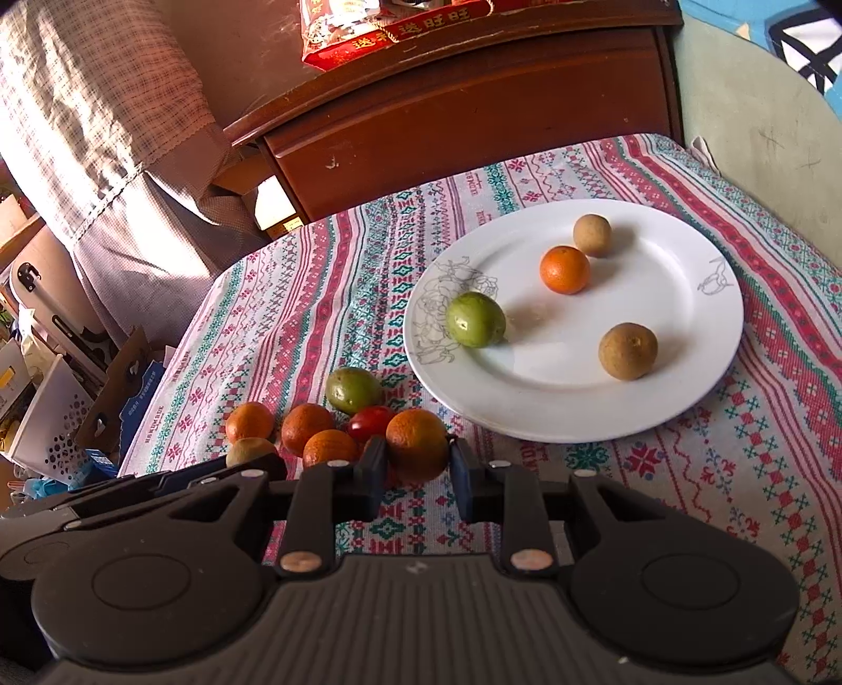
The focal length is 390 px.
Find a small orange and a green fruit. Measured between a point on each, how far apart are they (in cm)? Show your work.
Small orange: pixel (565, 267), depth ~ 20.9 cm
Green fruit: pixel (474, 317), depth ~ 20.0 cm
Difference across the image ~ 6.3 cm
Depth difference = 20.9 - 20.0 = 0.9 cm
Straight-line distance = sqrt(difference across the image**2 + depth difference**2) = sqrt(6.3**2 + 0.9**2) = 6.4 cm
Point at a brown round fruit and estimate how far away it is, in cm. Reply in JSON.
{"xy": [630, 345], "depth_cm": 15.2}
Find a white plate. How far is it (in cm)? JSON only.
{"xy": [542, 386], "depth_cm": 18.4}
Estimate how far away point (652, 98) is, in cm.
28.4
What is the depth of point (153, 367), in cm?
50.6
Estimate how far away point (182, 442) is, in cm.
27.2
